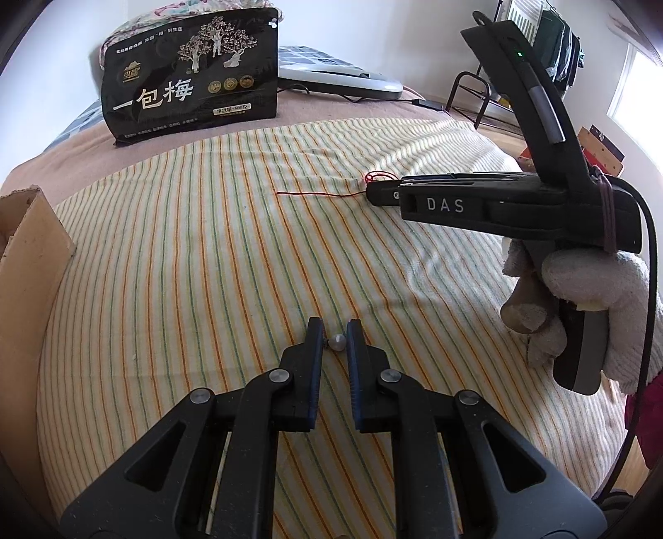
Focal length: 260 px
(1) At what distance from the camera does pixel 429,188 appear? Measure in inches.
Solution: The depth is 4.2 inches.
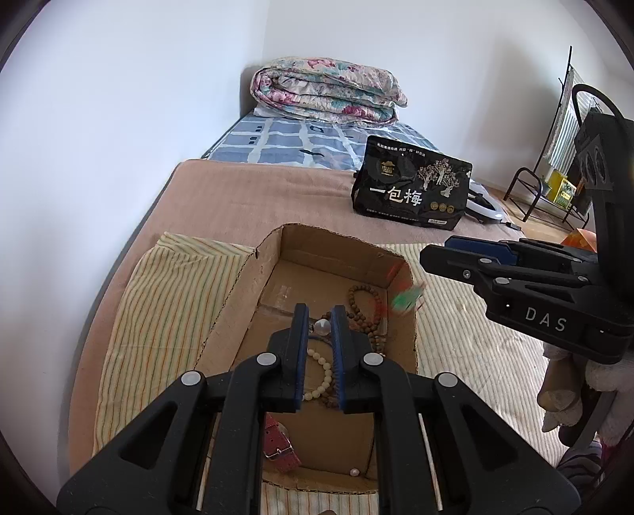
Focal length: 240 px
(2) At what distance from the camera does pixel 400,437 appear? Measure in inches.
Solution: The depth is 1.8 inches.
